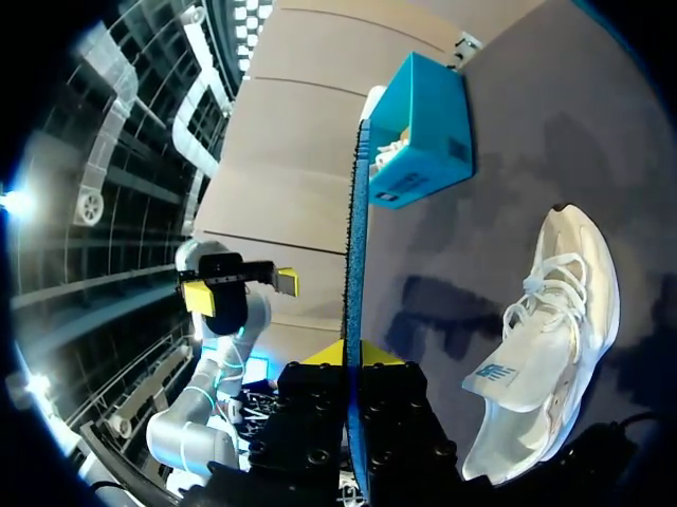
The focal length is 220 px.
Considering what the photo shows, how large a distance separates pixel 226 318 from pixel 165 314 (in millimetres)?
6918

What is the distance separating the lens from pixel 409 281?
1.765 feet

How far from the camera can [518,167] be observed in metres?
0.24

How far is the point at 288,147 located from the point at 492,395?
1912mm

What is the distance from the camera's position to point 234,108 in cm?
136.9

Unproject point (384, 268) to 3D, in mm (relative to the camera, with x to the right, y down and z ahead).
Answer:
(99, 29, 707)

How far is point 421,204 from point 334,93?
1.65 meters

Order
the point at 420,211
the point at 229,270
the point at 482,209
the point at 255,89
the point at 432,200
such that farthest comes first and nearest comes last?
1. the point at 255,89
2. the point at 420,211
3. the point at 432,200
4. the point at 482,209
5. the point at 229,270

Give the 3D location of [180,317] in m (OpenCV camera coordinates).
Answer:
(-5.388, 1.797, 5.223)

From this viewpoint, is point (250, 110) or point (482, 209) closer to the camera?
point (482, 209)

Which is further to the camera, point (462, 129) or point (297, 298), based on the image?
point (297, 298)

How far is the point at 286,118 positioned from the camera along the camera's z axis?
1515mm

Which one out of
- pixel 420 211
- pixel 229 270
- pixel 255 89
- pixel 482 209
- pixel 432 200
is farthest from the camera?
pixel 255 89

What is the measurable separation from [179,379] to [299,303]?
23.360 ft

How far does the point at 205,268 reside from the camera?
231 millimetres

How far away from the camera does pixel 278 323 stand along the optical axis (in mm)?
1888

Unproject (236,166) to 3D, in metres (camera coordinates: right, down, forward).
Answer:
(-0.967, -0.773, 1.542)

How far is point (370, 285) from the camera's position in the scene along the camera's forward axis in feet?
2.62

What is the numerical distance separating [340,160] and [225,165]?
0.98 m

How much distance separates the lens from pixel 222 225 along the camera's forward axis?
1436 mm

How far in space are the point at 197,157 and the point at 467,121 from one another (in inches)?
246.24

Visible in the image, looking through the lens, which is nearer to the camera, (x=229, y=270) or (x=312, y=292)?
(x=229, y=270)

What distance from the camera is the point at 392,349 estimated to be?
21.79 inches
